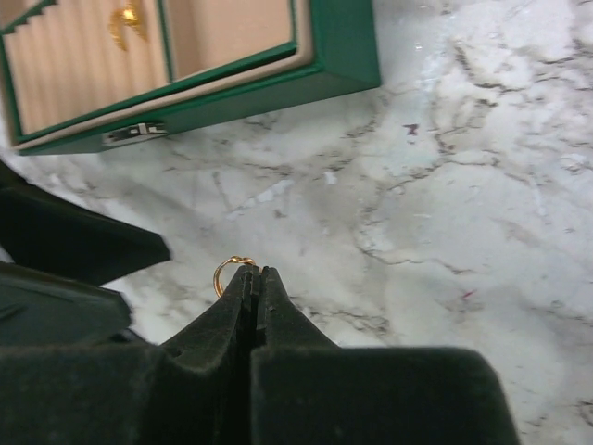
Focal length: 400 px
**Question:** Estimate the extra distance from the camera to the point at 321,166 compared with the point at 200,65.
Options: 0.8 cm | 1.5 cm | 0.4 cm | 2.8 cm
**Answer:** 2.8 cm

**Question:** If you stretched a string from the point at 321,166 straight to the point at 544,84, how long would it be?
Options: 4.6 cm | 10.0 cm
**Answer:** 10.0 cm

**Question:** From the camera, how far is the point at 366,46?
Options: 9.1 cm | 17.1 cm
**Answer:** 17.1 cm

